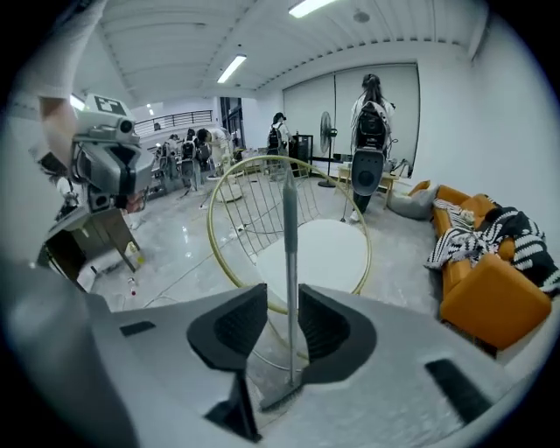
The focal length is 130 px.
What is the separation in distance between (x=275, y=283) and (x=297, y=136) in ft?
10.85

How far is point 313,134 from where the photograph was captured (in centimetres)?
297.8

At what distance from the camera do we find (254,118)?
13.651 feet

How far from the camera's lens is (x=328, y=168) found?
2.56 metres

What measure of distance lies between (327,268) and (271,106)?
474.6 cm

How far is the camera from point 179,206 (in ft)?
7.50

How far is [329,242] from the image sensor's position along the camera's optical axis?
0.47m

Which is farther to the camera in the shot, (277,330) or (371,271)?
(371,271)

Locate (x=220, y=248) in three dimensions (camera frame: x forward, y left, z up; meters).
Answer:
(1.187, 0.569, -0.272)

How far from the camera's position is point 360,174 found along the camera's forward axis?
3.867ft

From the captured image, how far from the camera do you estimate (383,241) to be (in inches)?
42.29

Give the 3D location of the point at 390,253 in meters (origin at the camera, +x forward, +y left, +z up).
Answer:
(0.935, -0.959, -0.292)

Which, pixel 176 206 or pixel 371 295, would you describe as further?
pixel 176 206

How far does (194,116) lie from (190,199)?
6482 mm

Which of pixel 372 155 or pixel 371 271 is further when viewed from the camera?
pixel 372 155

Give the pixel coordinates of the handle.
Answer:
(290,228)

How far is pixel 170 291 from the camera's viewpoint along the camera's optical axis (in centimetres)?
75.9

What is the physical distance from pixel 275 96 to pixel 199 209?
3868 mm
